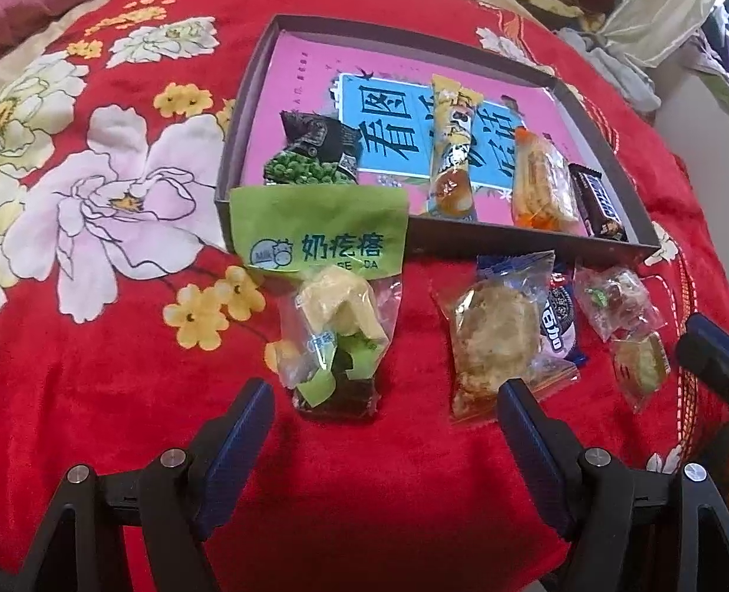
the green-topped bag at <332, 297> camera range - 13.8cm
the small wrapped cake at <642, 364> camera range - 17.5cm
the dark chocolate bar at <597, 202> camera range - 22.5cm
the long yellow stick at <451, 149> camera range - 18.6cm
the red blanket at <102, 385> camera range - 12.3cm
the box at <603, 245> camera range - 19.4cm
